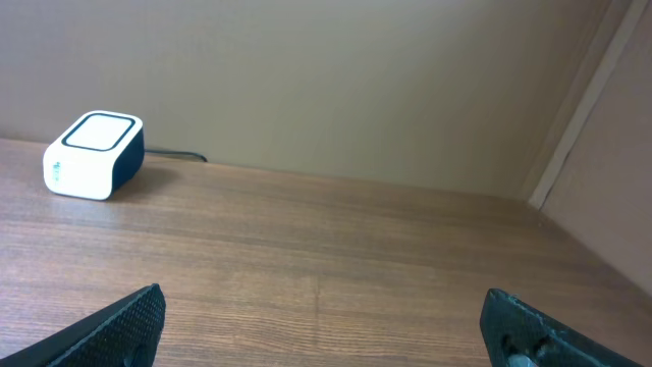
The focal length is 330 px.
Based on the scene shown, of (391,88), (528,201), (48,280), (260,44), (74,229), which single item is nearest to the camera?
(48,280)

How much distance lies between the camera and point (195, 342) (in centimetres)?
28.4

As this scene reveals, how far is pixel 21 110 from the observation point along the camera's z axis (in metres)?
0.560

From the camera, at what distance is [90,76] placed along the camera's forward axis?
0.547m

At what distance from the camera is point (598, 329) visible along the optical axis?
39.1cm

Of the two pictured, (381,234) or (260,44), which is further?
(260,44)

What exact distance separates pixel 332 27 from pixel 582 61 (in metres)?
0.467

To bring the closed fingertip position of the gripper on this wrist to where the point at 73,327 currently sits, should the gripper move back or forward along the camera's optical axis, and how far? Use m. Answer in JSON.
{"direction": "back", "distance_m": 0.028}

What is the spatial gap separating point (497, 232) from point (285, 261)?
382 mm

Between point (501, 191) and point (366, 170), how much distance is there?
0.997 ft

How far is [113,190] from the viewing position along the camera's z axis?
0.458 meters

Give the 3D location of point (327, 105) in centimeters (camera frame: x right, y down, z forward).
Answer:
(0.8, -13.9, 59.9)

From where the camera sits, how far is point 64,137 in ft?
1.487

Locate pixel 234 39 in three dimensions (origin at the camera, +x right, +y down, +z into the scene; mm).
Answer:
(-145, -235, 540)

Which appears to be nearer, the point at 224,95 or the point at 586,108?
the point at 224,95

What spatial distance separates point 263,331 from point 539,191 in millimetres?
666

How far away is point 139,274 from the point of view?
0.343 m

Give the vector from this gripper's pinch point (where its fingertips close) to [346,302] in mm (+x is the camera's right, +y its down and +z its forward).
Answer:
(26, 95, 264)

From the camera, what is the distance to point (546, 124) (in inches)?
25.60

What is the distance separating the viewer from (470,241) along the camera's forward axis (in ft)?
1.726

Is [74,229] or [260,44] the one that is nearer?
[74,229]

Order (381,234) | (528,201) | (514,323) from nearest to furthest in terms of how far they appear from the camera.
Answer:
(514,323)
(381,234)
(528,201)

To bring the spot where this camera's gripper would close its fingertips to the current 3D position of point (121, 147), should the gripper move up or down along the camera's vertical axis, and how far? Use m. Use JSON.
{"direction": "up", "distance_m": 0.084}

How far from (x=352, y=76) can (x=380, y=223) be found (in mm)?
260

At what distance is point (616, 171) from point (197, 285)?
68.0cm

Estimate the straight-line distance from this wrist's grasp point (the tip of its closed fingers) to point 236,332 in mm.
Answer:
242

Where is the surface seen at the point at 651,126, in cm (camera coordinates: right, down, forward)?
(52.0, -8.7, 51.9)
